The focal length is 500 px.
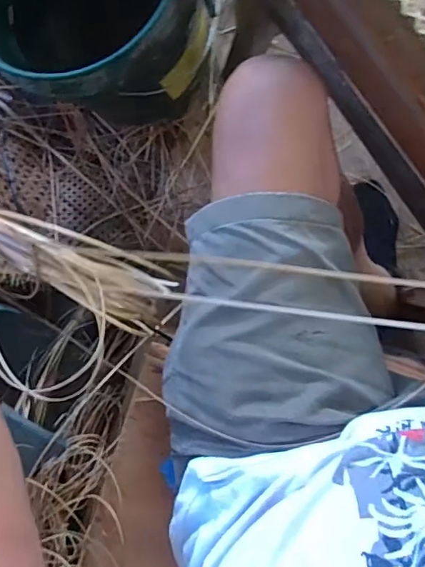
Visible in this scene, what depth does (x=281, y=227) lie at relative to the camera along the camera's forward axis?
1.391ft

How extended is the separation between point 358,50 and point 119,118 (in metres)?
0.505

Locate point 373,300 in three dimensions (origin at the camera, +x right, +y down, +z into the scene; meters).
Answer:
(0.225, 0.022, 0.723)

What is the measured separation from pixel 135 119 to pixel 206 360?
0.533m

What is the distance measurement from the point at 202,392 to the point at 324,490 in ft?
0.417

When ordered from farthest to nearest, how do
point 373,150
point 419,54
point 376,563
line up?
point 373,150 > point 419,54 > point 376,563

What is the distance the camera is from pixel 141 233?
31.18 inches

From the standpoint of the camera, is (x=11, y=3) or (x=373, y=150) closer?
(x=373, y=150)

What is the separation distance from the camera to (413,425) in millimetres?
390

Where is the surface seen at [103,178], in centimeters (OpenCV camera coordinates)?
(-18.4, -17.7, 82.3)

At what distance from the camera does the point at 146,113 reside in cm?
82.0

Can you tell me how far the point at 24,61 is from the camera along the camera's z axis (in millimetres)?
679

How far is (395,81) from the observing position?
39.5cm

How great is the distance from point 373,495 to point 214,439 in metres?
0.151

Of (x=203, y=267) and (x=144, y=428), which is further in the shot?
(x=144, y=428)

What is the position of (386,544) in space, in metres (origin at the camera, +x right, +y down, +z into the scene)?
(0.098, 0.149, 0.303)

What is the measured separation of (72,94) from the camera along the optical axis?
0.563 meters

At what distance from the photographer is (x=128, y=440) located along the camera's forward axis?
21.68 inches

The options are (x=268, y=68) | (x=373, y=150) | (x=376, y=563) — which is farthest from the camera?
(x=373, y=150)

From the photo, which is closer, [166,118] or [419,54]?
[419,54]

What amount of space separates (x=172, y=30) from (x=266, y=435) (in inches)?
17.25

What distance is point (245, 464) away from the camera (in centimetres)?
40.3

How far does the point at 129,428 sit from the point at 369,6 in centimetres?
45.9
